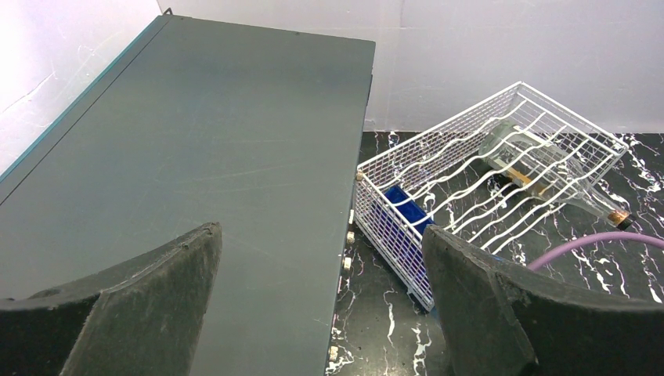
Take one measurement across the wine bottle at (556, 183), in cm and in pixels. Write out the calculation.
Actual size ≈ 9.0 cm
Opposite edges: (545, 200), (574, 158)
Size in pixels = sqrt((574 - 545)^2 + (200 - 158)^2) = 51 px
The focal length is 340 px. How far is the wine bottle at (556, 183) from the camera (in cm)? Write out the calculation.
Depth = focal length * actual size / size in pixels = 340 * 9.0 / 51 = 60.0 cm
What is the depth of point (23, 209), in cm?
25.6
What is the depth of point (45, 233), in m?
0.25
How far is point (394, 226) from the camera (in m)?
0.48
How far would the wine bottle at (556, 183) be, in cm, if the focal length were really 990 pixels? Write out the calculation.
Depth = focal length * actual size / size in pixels = 990 * 9.0 / 51 = 174.7 cm
